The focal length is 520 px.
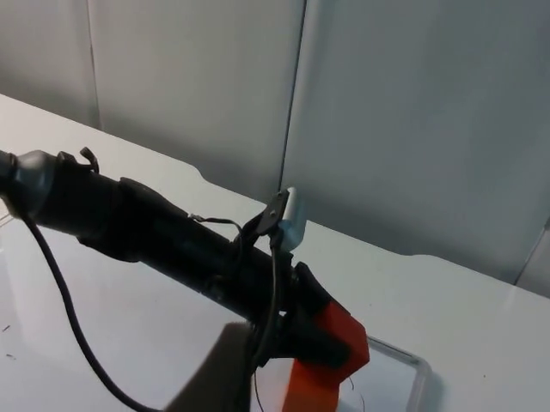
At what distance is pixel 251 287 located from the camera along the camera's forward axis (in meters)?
0.444

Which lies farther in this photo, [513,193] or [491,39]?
[513,193]

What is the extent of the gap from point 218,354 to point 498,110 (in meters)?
0.664

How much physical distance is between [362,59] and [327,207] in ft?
0.837

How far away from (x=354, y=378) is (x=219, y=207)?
353 mm

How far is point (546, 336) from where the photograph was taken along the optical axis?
68.5 cm

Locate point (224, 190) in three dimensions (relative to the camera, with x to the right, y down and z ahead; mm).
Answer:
(-82, -51, 861)

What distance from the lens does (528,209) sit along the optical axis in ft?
2.366

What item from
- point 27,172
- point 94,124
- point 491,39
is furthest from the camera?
point 94,124

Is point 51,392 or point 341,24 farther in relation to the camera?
point 341,24

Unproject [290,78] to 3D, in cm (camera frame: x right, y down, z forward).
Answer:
(2.4, -21.3, 78.2)

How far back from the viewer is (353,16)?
69.1cm

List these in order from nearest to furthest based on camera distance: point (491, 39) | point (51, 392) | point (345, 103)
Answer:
point (51, 392), point (491, 39), point (345, 103)

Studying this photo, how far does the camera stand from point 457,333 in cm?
67.0

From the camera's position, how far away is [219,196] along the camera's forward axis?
840 millimetres

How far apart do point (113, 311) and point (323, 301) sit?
26.1 centimetres

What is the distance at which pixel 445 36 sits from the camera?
65.3 cm

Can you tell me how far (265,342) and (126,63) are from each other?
67.1 cm

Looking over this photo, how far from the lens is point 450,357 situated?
0.635 m

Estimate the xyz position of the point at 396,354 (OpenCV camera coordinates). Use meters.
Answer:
(0.143, 0.158, 0.619)

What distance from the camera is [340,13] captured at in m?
0.696

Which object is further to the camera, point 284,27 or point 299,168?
point 299,168

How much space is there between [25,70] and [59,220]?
31.17 inches
